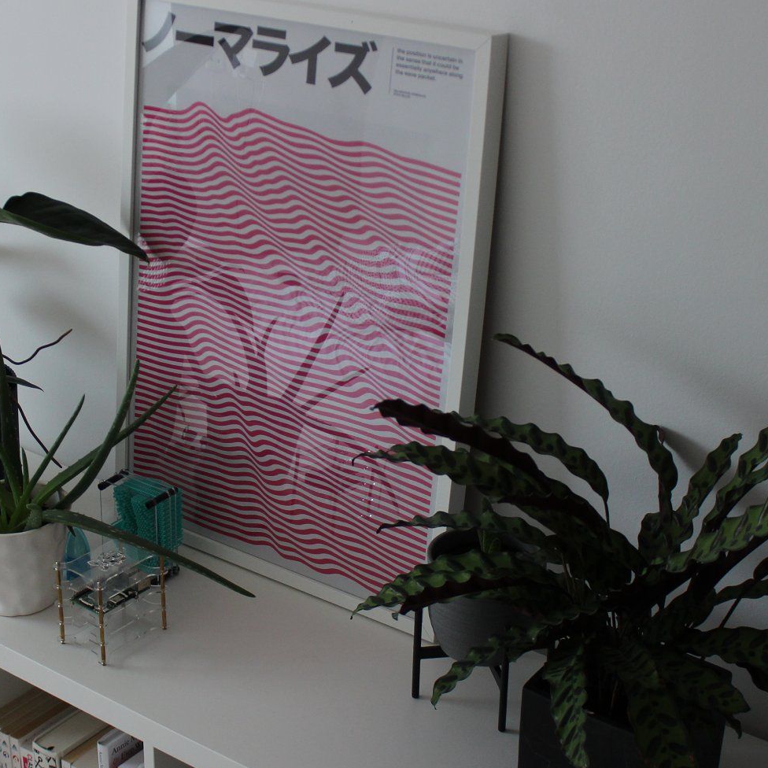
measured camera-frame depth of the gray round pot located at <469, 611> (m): 1.86
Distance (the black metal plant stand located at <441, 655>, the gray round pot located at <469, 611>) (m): 0.10
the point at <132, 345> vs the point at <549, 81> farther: point at <132, 345>
